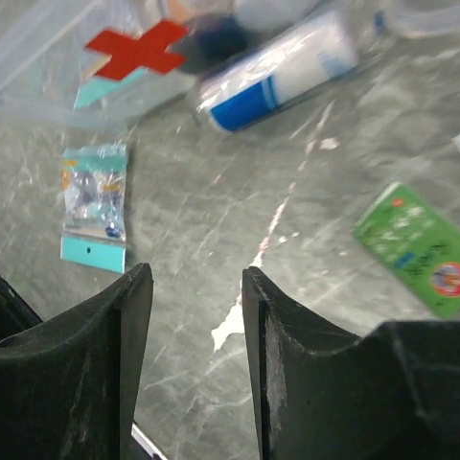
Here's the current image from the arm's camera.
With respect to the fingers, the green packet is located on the right.
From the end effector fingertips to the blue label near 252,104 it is ten centimetres.
